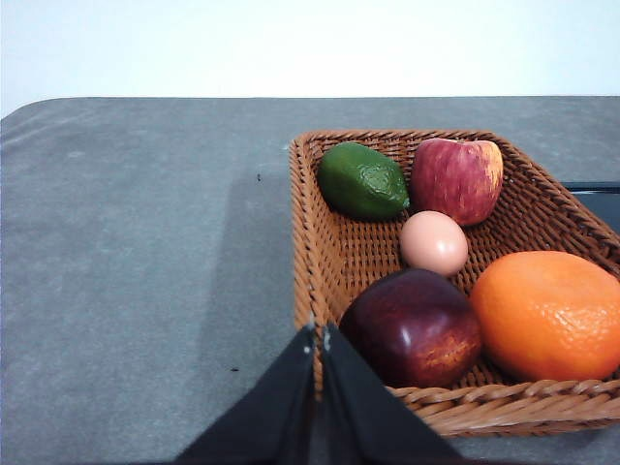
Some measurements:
From the viewpoint of this photo, the orange at pixel (549, 315) is 0.205 m away.
The dark red fruit at pixel (415, 327) has a depth from the camera of 0.196 m.
The egg at pixel (434, 243) is at a depth of 0.287 m.
The z-distance from the camera to the green avocado at pixel (364, 180) is 0.345 m.
Of the two, the basket at pixel (315, 242) and the red apple at pixel (456, 178), the farther is the red apple.
From the viewpoint, pixel (6, 415) is farther than pixel (350, 363) by approximately 0.128 m.
Between pixel (439, 349) and pixel (472, 181), the object deeper in the scene is pixel (472, 181).
Comparing how far pixel (104, 212) and pixel (187, 32) are from the camera, the nearer is pixel (104, 212).
